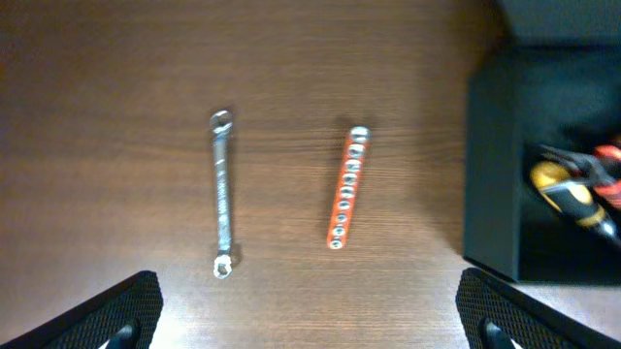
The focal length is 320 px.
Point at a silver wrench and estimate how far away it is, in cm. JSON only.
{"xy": [220, 121], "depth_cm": 32.5}
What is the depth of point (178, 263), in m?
0.324
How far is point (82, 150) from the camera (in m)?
0.331
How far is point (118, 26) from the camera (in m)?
0.332
